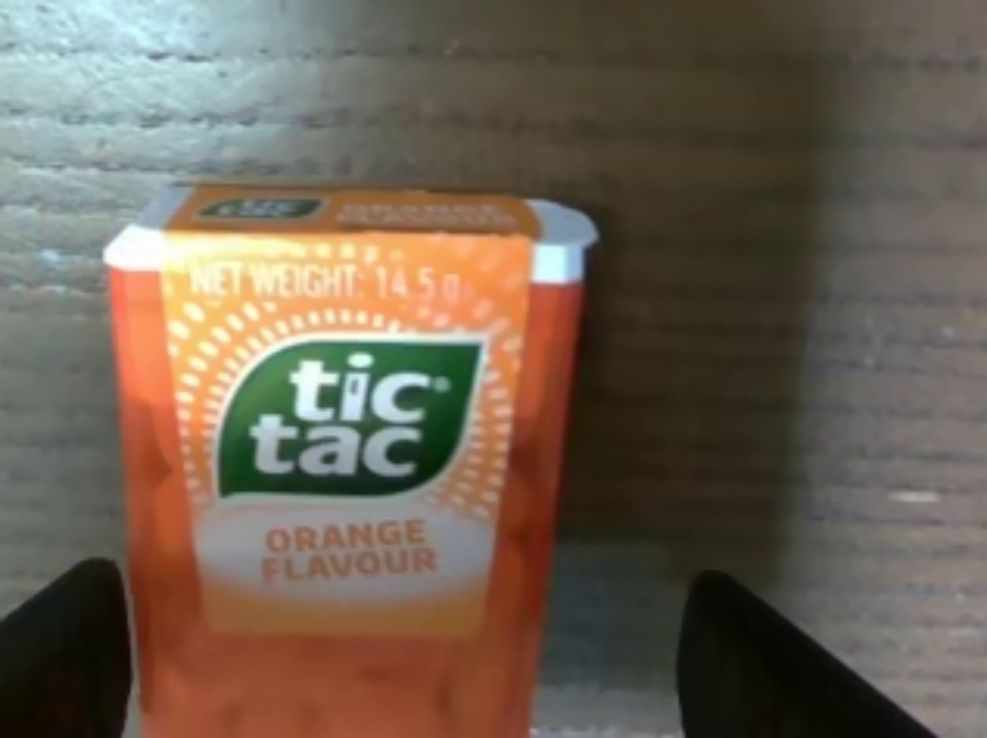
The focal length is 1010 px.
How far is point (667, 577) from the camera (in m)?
0.102
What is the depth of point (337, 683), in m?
0.088
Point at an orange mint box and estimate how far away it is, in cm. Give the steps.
Pixel: (347, 319)
Endpoints: (129, 501), (555, 501)
Apparent size = 555 - 129 = 426 px
Actual size ≈ 3.5 cm
Depth = focal length * actual size / apparent size = 1010 * 3.5 / 426 = 8.3 cm
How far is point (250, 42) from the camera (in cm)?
8.6
